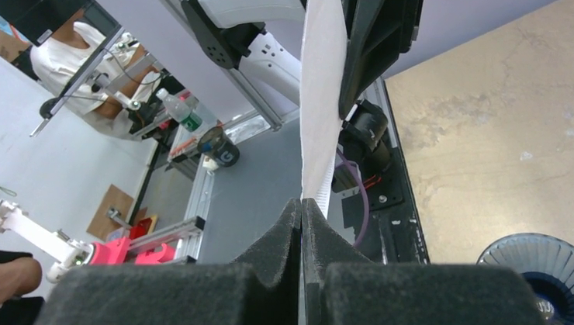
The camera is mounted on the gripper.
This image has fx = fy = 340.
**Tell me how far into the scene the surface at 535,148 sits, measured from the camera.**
19.4 in

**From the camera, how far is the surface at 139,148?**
124.8 in

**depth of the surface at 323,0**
5.7 in

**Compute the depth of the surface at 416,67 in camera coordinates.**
29.9 in

